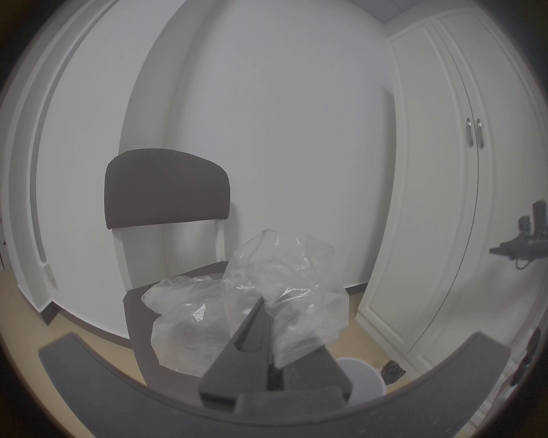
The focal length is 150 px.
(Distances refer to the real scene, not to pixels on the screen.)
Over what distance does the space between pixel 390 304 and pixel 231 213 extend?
0.88 metres

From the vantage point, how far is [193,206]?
1.340 ft

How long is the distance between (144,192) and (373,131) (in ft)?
3.86

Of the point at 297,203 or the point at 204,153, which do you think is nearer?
the point at 204,153

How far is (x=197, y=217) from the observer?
426 millimetres

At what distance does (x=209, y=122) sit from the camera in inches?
20.71

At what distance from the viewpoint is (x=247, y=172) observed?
0.62m

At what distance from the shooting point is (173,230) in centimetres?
57.8

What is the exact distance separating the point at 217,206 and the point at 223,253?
190mm

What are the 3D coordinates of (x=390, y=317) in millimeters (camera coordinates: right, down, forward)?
(570, 478, 520)

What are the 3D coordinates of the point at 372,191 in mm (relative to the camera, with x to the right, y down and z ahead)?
(635, -186, 835)

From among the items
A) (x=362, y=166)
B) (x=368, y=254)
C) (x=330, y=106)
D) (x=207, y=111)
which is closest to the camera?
(x=207, y=111)

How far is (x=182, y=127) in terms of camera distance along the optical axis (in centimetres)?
49.9

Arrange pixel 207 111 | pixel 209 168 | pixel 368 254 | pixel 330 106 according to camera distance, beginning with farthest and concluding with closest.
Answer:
1. pixel 368 254
2. pixel 330 106
3. pixel 207 111
4. pixel 209 168

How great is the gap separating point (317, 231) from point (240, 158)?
53.9cm

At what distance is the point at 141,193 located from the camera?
280 mm

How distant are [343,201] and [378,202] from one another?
326 millimetres

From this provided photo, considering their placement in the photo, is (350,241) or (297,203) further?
(350,241)

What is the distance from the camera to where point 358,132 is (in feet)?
2.37

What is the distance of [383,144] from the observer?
78.9 cm

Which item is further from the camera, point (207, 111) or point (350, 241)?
point (350, 241)

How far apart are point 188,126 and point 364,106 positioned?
1006 millimetres

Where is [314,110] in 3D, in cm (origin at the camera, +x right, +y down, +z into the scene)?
(21.0, -56.0, 63.3)
